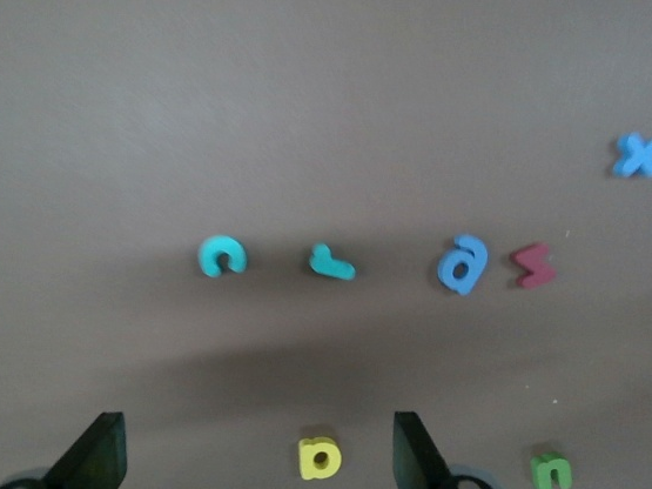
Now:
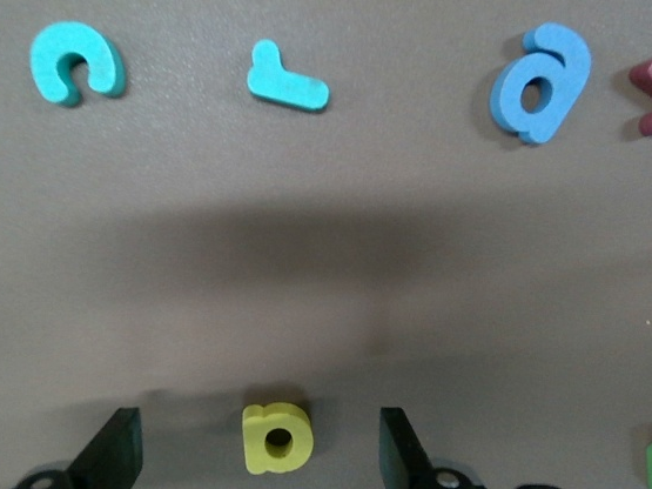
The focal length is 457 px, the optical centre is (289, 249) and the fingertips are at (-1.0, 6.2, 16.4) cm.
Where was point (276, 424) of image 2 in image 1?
[319, 449]
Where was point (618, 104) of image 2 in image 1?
[503, 271]
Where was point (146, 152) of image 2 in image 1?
[253, 302]
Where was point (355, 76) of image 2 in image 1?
[368, 262]
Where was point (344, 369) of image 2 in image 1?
[358, 417]
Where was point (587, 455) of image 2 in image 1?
[497, 465]
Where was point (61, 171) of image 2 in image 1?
[207, 312]
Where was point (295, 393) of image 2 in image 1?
[330, 431]
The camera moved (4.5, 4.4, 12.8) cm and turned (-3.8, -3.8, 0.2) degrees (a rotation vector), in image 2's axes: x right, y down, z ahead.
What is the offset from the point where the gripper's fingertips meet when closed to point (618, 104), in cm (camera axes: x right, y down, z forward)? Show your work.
In image 1: (503, 271)
Lens distortion: small
Corrected for the turn = (503, 271) rotated by (3.8, 3.8, -0.2) degrees = (541, 240)
Shift in y = 240 − 104 = 136 px
Pixels from centre = 240 − 249 = -9 px
Depth = (focal length × move down − pixels from centre × move ahead) / shift = (457 × 4.4 − (-9) × 12.8) / 136 = (2010.8 − (-115.2)) / 136 = 2126 / 136 = 15.6 cm
Right of the camera ≈ 11.4 cm
Down from the camera ≈ -5.0 cm
Offset = (right, down, depth) − fingertips = (11.4, -5.0, 15.6) − (-1.0, 6.2, 16.4) = (12.4, -11.2, -0.8) cm
Would the fingertips close on that exact spot? no
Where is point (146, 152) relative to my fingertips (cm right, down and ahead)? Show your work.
In image 1: (253, 302)
Lens distortion: small
Corrected for the turn = (253, 302) rotated by (3.8, 3.8, -0.2) degrees = (284, 271)
Shift in x = 284 − 146 = 138 px
Pixels from centre = 284 − 289 = -5 px
Depth = (focal length × move right − pixels from centre × move ahead) / shift = (457 × 4.5 − (-5) × 12.8) / 138 = (2056.5 − (-64)) / 138 = 2120.5 / 138 = 15.4 cm
Right of the camera = (x − centre x) × depth / focal length = (146 − 289) × 15.4 / 457 = -4.8 cm
Down from the camera = (y − centre y) × depth / focal length = (152 − 249) × 15.4 / 457 = -3.3 cm
Offset = (right, down, depth) − fingertips = (-4.8, -3.3, 15.4) − (-1.0, 6.2, 16.4) = (-3.8, -9.5, -1.0) cm
Would the fingertips close on that exact spot? no
